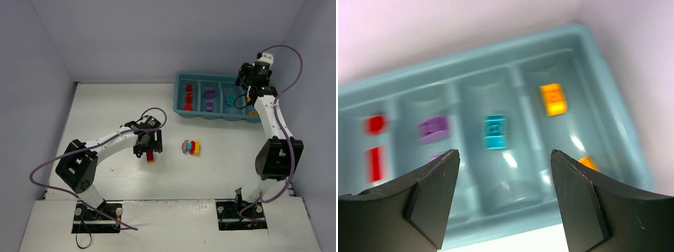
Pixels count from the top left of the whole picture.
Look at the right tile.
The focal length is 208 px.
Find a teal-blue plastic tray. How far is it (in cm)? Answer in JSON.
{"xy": [495, 51], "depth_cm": 35.9}
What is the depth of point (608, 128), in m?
0.325
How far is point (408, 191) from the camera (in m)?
0.077
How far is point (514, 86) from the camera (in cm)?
37.3
